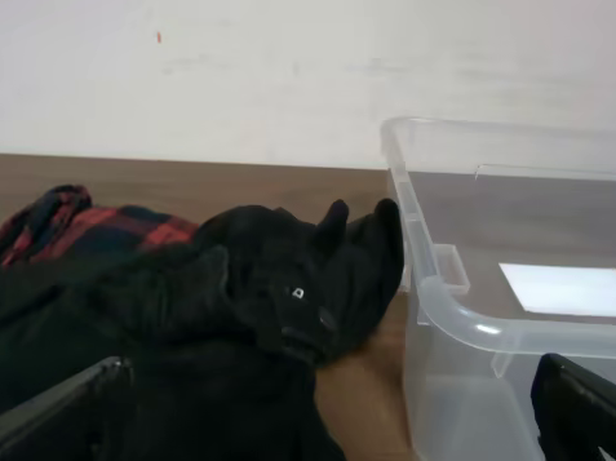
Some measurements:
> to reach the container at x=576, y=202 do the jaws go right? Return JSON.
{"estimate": true}
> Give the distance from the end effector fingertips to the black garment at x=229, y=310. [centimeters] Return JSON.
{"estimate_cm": 15.7}
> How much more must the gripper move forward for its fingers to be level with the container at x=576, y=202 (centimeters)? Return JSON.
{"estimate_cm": 32.5}
